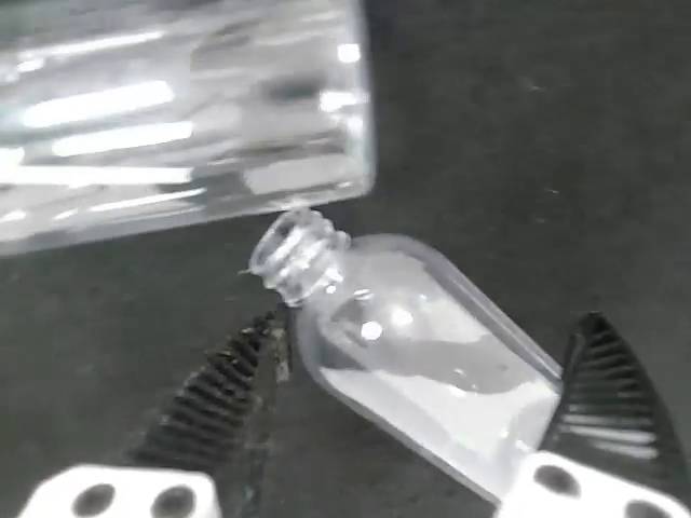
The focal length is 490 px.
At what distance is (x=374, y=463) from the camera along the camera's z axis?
167mm

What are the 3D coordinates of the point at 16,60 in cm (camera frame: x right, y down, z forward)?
(-6.5, -3.9, 9.9)

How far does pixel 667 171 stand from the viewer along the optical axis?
0.443 ft

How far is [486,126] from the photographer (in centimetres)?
12.2

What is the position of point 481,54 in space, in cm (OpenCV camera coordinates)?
(3.3, -4.6, 11.5)

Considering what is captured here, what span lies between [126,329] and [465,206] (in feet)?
0.32

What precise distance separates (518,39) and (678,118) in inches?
2.03

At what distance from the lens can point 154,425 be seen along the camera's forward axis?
0.09m

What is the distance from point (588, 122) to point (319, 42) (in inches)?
2.83

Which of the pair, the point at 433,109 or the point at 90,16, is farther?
the point at 433,109

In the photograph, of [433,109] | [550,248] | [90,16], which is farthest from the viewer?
[550,248]

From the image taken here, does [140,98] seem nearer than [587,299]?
Yes

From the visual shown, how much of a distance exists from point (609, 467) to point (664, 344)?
0.352ft

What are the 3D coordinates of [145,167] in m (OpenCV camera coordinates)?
(-0.044, -0.019, 0.110)

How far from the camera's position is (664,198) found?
5.45 inches

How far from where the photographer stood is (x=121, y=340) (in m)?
0.13

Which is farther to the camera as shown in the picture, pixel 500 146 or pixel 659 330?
pixel 659 330

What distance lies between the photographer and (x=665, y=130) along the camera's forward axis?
13.0cm

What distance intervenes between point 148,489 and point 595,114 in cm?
12.8

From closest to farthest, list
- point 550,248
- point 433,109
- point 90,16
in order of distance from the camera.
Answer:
point 90,16, point 433,109, point 550,248

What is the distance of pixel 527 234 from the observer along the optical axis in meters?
0.14

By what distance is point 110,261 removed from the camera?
0.401 feet
